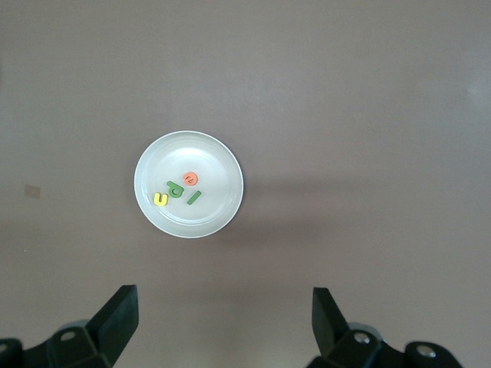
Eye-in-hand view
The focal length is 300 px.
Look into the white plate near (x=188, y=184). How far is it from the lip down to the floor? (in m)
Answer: 0.019 meters
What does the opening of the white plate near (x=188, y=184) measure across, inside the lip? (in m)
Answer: 0.186 meters
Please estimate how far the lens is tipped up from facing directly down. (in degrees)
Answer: 9°
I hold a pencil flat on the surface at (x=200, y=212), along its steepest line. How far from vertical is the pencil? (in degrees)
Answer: 87°
